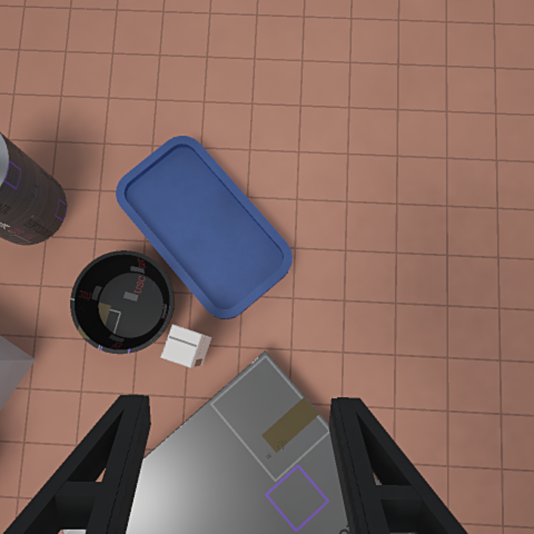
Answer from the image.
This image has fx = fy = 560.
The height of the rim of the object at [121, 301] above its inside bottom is 3.1 centimetres.
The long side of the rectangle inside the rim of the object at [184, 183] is 13.7 centimetres.
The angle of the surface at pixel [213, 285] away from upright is 90 degrees.
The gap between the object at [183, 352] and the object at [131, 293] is 1.1 centimetres.
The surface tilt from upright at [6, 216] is 0 degrees.
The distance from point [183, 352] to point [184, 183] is 16.2 centimetres.
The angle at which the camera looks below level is 81 degrees.
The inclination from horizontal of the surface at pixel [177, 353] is 0 degrees.
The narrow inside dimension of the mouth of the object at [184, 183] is 7.1 centimetres.
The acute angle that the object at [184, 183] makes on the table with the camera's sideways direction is 49 degrees.
